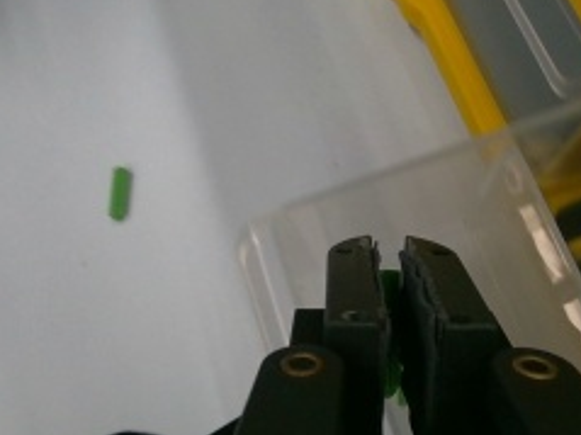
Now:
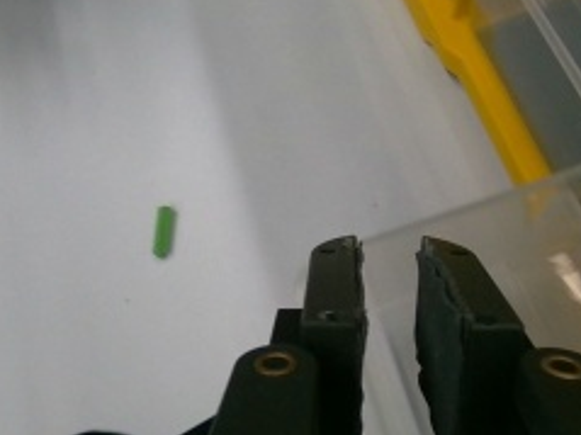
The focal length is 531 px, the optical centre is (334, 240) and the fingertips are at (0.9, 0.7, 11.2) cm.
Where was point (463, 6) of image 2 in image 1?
out of view
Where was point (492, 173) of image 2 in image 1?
[449, 123]
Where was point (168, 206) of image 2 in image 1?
[123, 167]
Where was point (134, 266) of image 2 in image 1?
[90, 229]
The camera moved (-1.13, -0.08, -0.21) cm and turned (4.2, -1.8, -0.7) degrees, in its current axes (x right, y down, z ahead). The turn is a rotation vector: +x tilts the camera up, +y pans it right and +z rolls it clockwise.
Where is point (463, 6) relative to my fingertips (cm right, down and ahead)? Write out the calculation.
Same point in image 1: out of view, so can't triangulate
Depth ~ 25.2 cm
Right of the camera = (x - centre x) * depth / focal length = (463 - 334) * 25.2 / 531 = 6.1 cm
Down from the camera = (y - centre y) * depth / focal length = (6 - 240) * 25.2 / 531 = -11.1 cm
From the fingertips = (right, down, depth) - fingertips = (6.1, -11.1, 25.2) - (0.9, 0.7, 11.2) = (5.2, -11.8, 14.0) cm
Would closing now pinch that exact spot? no
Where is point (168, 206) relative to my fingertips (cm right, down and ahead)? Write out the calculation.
Same point in image 1: (123, 167)
Lens distortion: small
Corrected for the turn = (123, 167) rotated by (-4.2, 1.8, 0.7) degrees = (144, 205)
Parallax in x = 144 - 168 = -24 px
Pixels from centre = 144 - 334 = -190 px
Depth = (focal length * move right - pixels from centre * move ahead) / parallax = (531 * (-1.13) - (-190) * (-0.21)) / (-24) = (-600.03 - 39.9) / (-24) = -639.93 / (-24) = 26.7 cm
Right of the camera = (x - centre x) * depth / focal length = (168 - 334) * 26.7 / 531 = -8.3 cm
Down from the camera = (y - centre y) * depth / focal length = (206 - 240) * 26.7 / 531 = -1.7 cm
From the fingertips = (right, down, depth) - fingertips = (-8.3, -1.7, 26.7) - (0.9, 0.7, 11.2) = (-9.2, -2.4, 15.5) cm
Would closing now pinch that exact spot? no
